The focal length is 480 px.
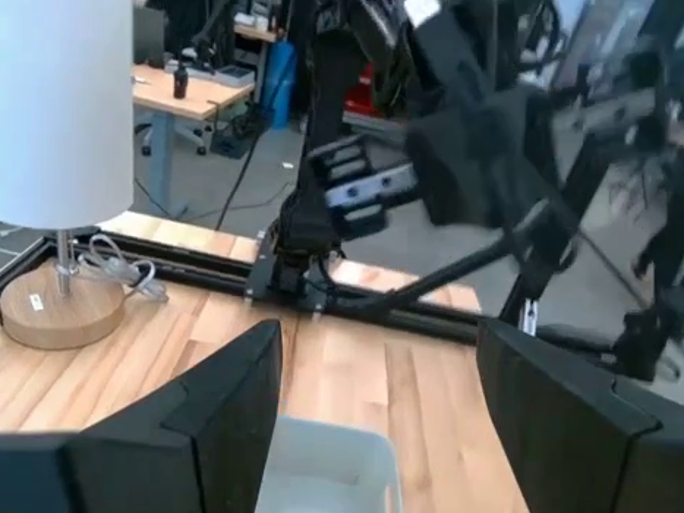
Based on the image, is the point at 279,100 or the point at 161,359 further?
the point at 279,100

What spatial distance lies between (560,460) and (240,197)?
301.9 centimetres

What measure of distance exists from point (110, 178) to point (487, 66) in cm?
41.6

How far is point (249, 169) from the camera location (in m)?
3.403

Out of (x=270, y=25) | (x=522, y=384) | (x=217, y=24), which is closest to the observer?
(x=522, y=384)

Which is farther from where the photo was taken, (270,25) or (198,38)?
(270,25)

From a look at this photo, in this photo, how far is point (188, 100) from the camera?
180.1 cm

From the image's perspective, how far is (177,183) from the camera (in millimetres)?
2921

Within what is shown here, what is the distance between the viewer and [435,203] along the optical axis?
246 millimetres

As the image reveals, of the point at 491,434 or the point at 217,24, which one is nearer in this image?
the point at 491,434

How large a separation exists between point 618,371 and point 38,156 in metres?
0.885

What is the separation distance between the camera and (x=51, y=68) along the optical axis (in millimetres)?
419

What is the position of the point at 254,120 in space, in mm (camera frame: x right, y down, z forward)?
(-426, -655, 2297)

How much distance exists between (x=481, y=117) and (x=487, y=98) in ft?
0.047

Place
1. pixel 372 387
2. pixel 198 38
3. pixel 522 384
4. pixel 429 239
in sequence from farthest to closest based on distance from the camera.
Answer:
1. pixel 429 239
2. pixel 198 38
3. pixel 372 387
4. pixel 522 384

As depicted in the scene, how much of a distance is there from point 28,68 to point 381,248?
249.5 cm

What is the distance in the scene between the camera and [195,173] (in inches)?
122.45

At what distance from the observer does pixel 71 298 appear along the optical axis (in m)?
0.599

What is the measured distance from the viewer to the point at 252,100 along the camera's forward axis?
234.0 cm

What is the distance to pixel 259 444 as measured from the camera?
8.6 cm

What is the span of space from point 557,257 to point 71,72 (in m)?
0.640

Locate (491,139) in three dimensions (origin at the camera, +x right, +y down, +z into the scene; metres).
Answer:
(0.073, -0.057, 0.231)

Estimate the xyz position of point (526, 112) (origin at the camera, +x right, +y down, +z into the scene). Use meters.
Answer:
(0.093, -0.073, 0.239)
